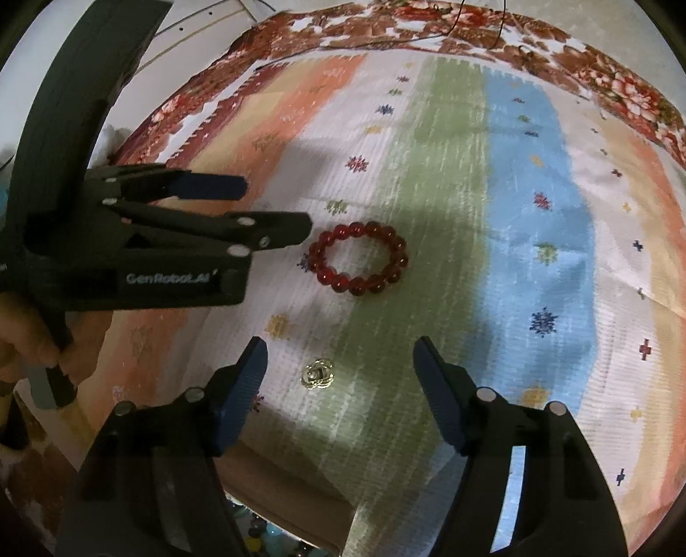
From the camera, how far is the surface at [203, 275], in centimetres?
around 7.4 centimeters
Depth reading at the surface at [241, 247], in centimetres?
around 8.1 centimeters
Distance of the surface at [535, 230] from the lens, in centimetres?
around 18.4 centimeters
The surface at [241, 247] from the surface at [535, 230], distance, in centimetres?
around 22.6 centimeters
The surface at [411, 90] further away than the surface at [171, 369]? (yes/no)
yes
